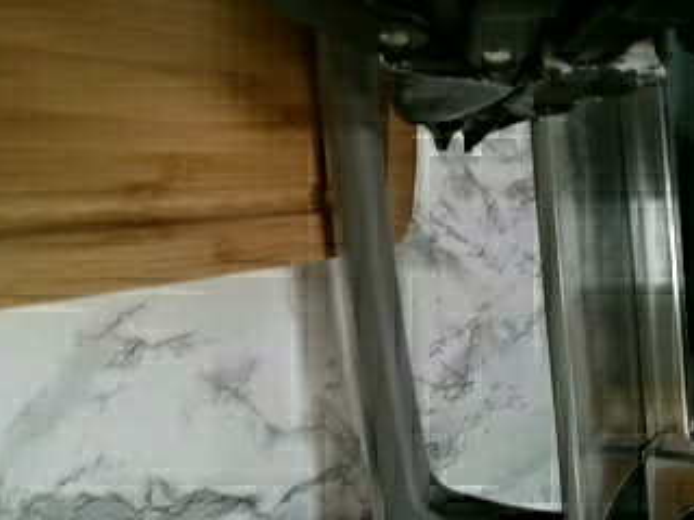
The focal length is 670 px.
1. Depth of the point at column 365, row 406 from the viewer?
19.5 centimeters
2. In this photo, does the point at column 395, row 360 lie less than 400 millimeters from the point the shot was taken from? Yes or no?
yes
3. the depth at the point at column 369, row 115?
19.3 centimeters
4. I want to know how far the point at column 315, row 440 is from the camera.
22.2 centimeters
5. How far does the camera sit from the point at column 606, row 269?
31.6 centimeters
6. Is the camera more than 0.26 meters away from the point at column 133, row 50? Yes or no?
no
